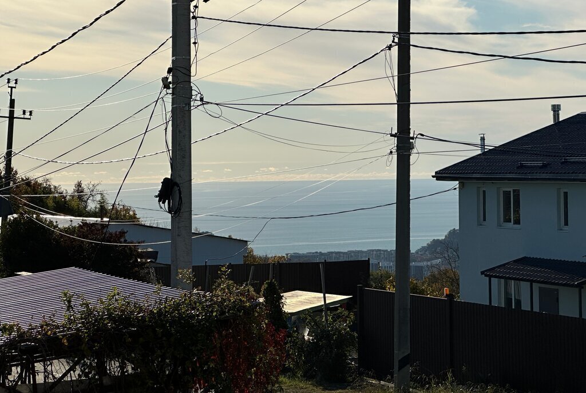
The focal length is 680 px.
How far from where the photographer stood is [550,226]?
2058 cm

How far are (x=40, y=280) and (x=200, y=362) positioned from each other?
3988 millimetres

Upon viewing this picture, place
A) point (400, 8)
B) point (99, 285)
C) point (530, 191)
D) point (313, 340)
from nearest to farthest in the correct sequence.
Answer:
point (99, 285) < point (400, 8) < point (313, 340) < point (530, 191)

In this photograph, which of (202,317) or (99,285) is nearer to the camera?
(202,317)

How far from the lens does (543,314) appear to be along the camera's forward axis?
12.5 metres

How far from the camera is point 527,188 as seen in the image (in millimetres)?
21234

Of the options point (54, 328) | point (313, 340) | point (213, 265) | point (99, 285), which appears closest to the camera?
point (54, 328)

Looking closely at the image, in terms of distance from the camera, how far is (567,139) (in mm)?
23438

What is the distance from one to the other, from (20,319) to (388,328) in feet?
32.2

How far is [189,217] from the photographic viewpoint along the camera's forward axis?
10.3m

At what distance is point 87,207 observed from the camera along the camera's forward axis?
51.0 metres

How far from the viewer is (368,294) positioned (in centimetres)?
1633

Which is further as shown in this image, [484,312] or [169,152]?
[484,312]

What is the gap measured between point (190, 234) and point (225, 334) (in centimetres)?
265

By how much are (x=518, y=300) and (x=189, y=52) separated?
14.7 meters

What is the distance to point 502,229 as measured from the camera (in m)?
22.1

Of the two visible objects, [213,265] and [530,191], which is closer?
[530,191]

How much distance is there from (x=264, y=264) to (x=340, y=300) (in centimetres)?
882

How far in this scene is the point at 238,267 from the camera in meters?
26.9

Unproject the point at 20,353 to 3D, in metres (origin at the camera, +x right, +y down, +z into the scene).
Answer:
(-2.69, 1.55, 6.71)

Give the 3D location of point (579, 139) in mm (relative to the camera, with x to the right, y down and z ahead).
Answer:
(9655, -1939, 22953)

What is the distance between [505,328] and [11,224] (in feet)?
55.8

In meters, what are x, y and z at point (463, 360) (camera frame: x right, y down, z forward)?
(3.50, 3.38, 13.99)
